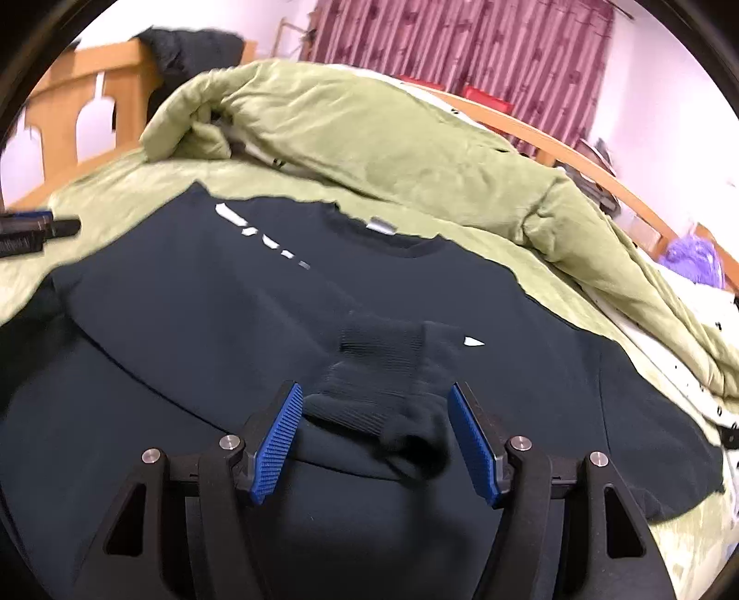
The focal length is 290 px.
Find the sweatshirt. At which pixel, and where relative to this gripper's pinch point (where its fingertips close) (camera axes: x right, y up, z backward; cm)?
(208,300), offset (-13.0, 4.7, -6.5)

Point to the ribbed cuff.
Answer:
(384, 365)

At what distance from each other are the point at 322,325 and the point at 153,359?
5.03 inches

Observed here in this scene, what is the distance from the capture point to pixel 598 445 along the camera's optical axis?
172 millimetres

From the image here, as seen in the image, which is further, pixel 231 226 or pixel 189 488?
pixel 231 226

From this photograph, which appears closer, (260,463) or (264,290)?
(260,463)

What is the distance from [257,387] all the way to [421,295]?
6.77 inches

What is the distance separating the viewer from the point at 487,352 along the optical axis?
0.752 ft

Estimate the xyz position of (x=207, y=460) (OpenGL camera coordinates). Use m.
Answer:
(-0.048, -0.042, -0.063)

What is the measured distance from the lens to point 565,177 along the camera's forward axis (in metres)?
0.433

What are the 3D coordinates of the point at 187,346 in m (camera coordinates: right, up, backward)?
(-0.126, -0.022, -0.161)

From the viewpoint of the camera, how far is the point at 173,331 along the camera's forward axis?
0.166 meters

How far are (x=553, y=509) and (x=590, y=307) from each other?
1.199 feet

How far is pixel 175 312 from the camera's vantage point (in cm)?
17.7

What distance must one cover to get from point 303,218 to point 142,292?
8.22 inches

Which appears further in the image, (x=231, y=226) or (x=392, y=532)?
(x=231, y=226)

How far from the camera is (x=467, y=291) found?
0.288 metres

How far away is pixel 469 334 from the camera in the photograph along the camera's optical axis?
243mm

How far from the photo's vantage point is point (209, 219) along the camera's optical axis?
270 millimetres
